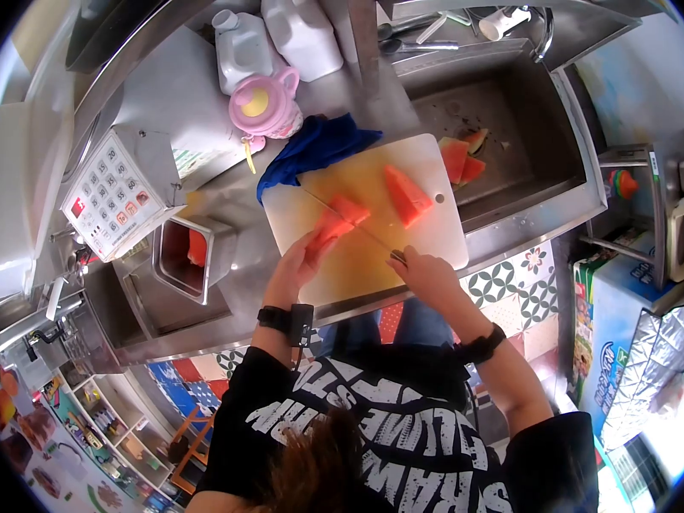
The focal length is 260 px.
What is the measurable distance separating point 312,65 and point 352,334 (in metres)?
0.592

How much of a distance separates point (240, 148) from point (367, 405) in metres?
0.492

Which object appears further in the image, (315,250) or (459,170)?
(459,170)

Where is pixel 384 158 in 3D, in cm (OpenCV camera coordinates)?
(8.1, -18.7, 47.6)

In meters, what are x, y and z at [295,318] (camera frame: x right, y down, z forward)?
(-0.073, 0.098, 0.403)

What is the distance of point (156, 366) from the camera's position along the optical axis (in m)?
2.216

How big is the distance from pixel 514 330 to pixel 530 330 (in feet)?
0.622

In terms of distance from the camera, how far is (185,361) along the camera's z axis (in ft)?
6.662

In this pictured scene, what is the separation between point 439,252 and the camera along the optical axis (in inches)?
20.58

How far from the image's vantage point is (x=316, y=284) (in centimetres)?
59.9

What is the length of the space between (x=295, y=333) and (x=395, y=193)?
0.306 metres

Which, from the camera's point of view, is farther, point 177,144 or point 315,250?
point 315,250

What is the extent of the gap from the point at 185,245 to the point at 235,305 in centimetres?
20.3

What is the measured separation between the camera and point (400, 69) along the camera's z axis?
1.542 ft

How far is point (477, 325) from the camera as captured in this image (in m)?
0.328

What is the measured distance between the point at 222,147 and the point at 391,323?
1.863 feet

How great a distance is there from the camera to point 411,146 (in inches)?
18.31

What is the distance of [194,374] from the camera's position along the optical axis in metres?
2.014

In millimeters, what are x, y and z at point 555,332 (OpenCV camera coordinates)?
(1573, 590, 1408)

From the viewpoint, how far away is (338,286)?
1.936ft

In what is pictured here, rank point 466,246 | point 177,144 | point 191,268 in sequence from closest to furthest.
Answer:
point 177,144, point 466,246, point 191,268

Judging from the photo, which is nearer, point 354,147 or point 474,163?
point 354,147

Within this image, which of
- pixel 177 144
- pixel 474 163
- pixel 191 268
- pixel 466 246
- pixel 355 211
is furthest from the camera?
pixel 474 163
